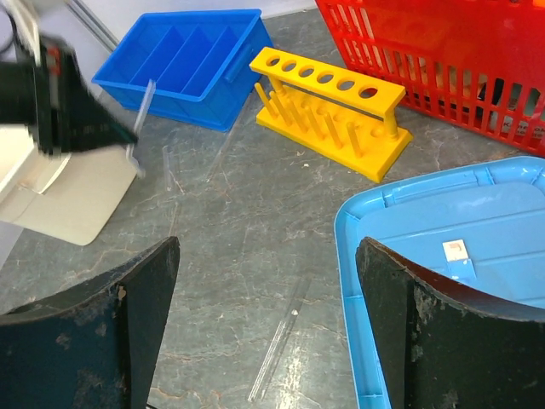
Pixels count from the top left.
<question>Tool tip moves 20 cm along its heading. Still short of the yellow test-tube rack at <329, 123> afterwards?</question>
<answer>Yes.</answer>
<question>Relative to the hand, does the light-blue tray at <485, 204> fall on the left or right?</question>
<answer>Right.</answer>
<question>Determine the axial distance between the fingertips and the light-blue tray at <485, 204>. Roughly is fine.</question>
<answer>~5 in.</answer>
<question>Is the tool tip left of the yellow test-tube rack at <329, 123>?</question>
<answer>Yes.</answer>
